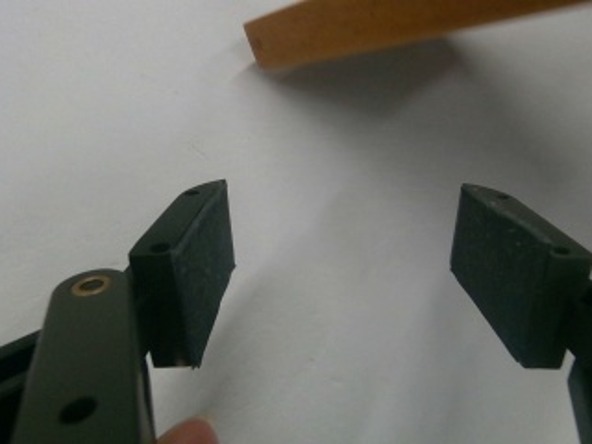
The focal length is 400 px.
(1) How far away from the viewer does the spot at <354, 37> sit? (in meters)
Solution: 0.146m
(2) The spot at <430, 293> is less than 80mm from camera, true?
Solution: no
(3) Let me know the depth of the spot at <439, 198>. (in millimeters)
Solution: 163mm
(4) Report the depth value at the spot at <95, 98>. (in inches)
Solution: 6.6in
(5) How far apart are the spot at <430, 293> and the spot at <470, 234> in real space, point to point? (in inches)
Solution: 1.9in
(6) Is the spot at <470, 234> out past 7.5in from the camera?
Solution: no
